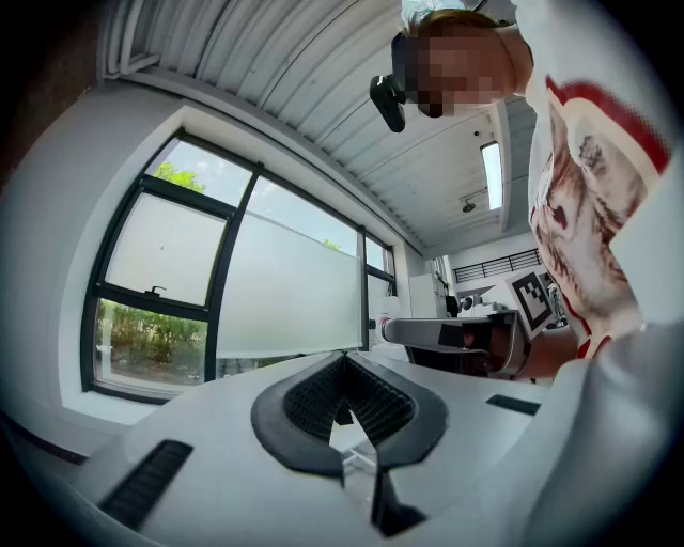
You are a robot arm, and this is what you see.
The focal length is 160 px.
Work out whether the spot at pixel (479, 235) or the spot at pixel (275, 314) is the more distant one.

spot at pixel (479, 235)

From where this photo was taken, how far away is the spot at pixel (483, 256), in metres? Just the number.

4.66

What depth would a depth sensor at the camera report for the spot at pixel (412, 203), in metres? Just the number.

2.67

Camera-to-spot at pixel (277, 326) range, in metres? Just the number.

1.37

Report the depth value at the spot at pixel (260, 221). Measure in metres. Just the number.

1.48

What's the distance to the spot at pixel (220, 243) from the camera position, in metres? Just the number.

1.12

